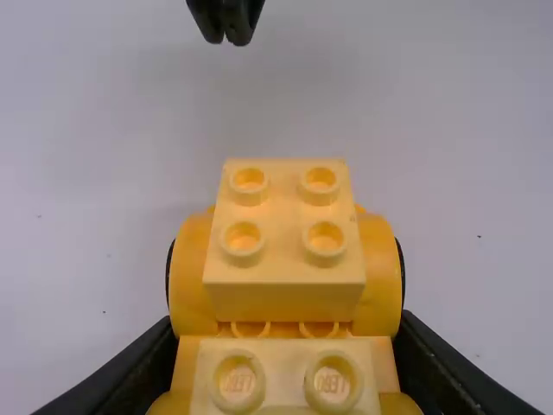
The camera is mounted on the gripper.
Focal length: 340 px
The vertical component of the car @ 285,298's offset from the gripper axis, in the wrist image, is 0.03 metres up.
